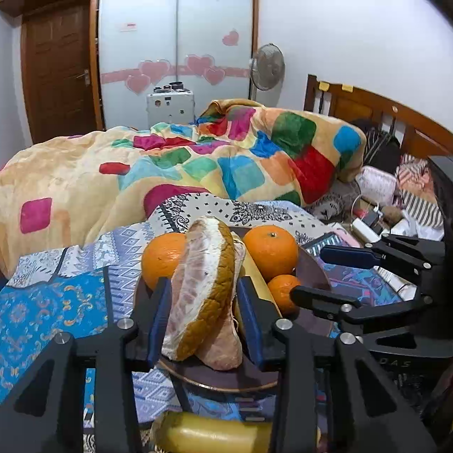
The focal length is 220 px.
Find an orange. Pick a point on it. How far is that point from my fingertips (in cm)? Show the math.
Where the fingertips would meet: at (205, 284), depth ≈ 13.1 cm
Orange: at (162, 254), depth ≈ 18.6 cm
Ahead = object depth − fingertip depth = 18.6 − 13.1 = 5.5 cm
Right of the fingertips ≈ -3.7 cm
Down from the fingertips ≈ -1.2 cm
Distance = √(ahead² + right² + down²) = √(5.5² + (-3.7)² + (-1.2)²) = 6.7 cm
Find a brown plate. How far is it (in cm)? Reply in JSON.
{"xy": [245, 378], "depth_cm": 13.3}
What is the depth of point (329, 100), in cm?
115.4
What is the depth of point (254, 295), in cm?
9.9
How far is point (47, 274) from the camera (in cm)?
28.1
